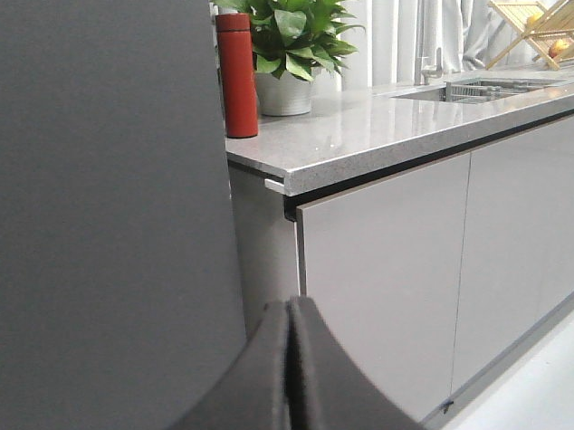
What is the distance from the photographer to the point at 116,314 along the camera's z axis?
53.7 cm

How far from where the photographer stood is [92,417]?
55.6cm

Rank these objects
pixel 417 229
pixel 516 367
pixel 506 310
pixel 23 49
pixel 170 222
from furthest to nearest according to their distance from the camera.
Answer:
pixel 516 367
pixel 506 310
pixel 417 229
pixel 170 222
pixel 23 49

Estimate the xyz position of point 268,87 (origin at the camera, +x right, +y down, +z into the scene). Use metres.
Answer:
(-0.046, -0.317, 1.095)

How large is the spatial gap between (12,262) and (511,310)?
1.247 metres

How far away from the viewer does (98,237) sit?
1.633 feet

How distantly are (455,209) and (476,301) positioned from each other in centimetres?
30.3

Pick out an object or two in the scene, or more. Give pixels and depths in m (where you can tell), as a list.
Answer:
- red bottle [237,74]: 0.844 m
- plant [287,35]: 0.971 m
- counter [377,125]

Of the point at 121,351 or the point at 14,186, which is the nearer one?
the point at 14,186

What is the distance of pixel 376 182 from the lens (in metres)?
0.786

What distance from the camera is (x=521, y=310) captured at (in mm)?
1324

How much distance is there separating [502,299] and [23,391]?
1139 mm

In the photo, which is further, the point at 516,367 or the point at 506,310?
the point at 516,367

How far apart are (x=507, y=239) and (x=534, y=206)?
141 mm

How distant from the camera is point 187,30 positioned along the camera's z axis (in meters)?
0.503

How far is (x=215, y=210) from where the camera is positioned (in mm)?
590

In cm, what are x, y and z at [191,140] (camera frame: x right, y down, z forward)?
(-11.6, -9.0, 53.9)

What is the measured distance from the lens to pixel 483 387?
145.6cm
